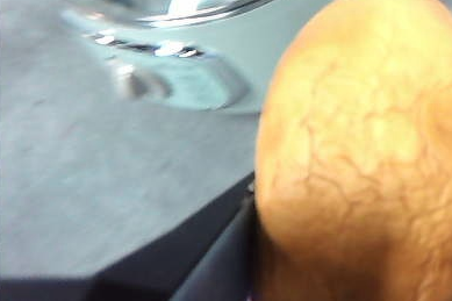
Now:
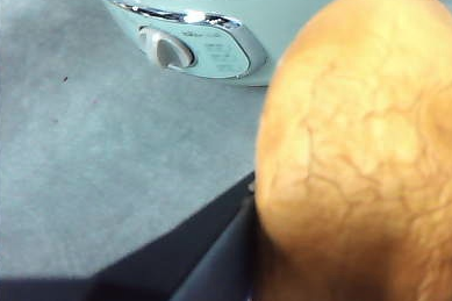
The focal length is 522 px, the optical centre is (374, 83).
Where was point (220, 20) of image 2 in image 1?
[197, 51]
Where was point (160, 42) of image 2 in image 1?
[133, 74]
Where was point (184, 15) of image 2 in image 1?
[157, 48]
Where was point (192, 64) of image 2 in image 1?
[168, 95]
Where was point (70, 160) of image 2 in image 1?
[42, 193]
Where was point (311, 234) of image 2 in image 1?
moved
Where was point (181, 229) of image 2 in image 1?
on the gripper
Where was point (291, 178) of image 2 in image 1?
moved
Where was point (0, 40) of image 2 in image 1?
out of view
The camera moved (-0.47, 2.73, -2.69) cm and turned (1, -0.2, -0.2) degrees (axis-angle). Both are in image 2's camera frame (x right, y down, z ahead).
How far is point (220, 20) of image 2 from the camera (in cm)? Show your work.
In image 1: (197, 51)
Lens distortion: small
Without the rotation = (197, 51) rotated by (-1, 0.2, 0.2) degrees = (199, 60)
Disparity in y = 60 - 20 = 40 px
Pixels from centre = 60 - 83 = -23 px
Depth = (focal length · move down - pixels from centre · move ahead) / disparity = (522 · 2.73 - (-23) · (-2.69)) / 40 = (1425.06 - 61.87) / 40 = 1363.19 / 40 = 34.1 cm
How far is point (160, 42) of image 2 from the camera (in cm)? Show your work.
In image 1: (133, 74)
Lens distortion: small
Without the rotation = (133, 74) rotated by (-1, 0.2, 0.2) degrees = (135, 82)
Disparity in y = 82 - 42 = 40 px
Pixels from centre = 82 - 83 = -1 px
Depth = (focal length · move down - pixels from centre · move ahead) / disparity = (522 · 2.73 - (-1) · (-2.69)) / 40 = (1425.06 - 2.69) / 40 = 1422.37 / 40 = 35.6 cm
